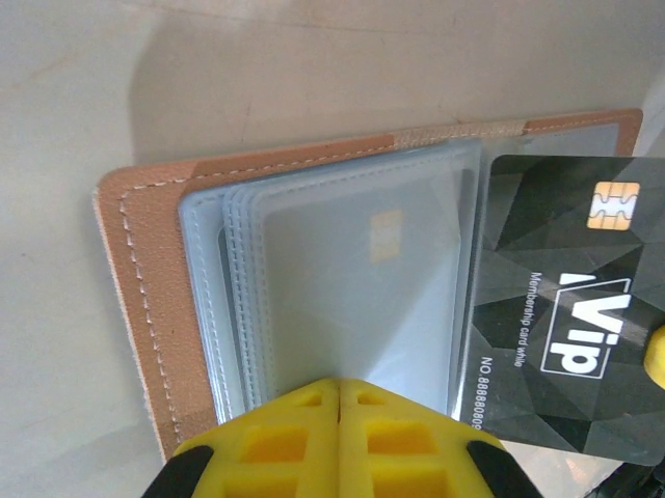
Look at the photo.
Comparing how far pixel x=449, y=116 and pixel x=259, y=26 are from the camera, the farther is pixel x=449, y=116.
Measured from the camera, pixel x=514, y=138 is 10.6 cm away.
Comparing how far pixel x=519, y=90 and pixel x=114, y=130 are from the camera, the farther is pixel x=519, y=90.
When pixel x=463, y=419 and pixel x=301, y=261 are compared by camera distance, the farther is pixel x=463, y=419.
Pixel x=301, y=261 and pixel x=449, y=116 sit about 5.4 cm from each other.
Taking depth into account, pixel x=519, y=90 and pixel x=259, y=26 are 7.3 cm apart.
